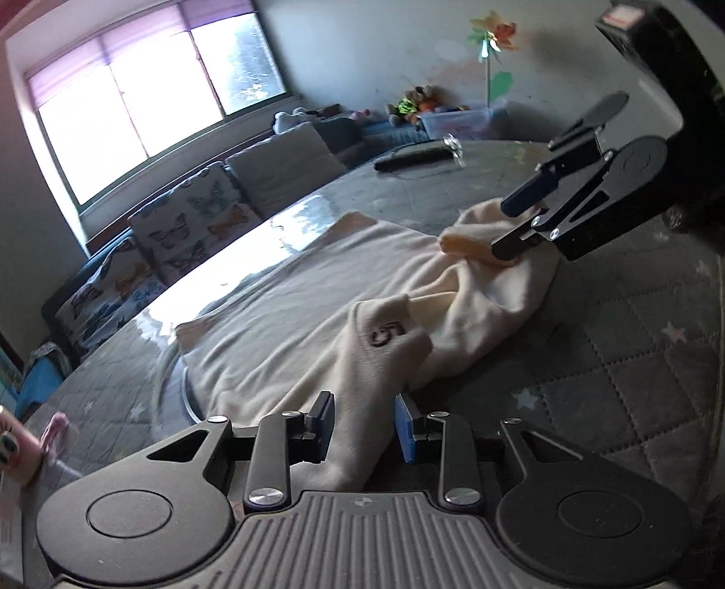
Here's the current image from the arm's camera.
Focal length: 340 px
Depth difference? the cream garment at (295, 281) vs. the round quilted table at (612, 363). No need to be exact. 0.21 meters
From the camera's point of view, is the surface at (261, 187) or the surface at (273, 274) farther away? the surface at (261, 187)
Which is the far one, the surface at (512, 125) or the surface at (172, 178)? the surface at (172, 178)
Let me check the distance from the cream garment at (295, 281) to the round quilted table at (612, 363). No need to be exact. 0.33 meters
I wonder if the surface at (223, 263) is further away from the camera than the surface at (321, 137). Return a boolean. false
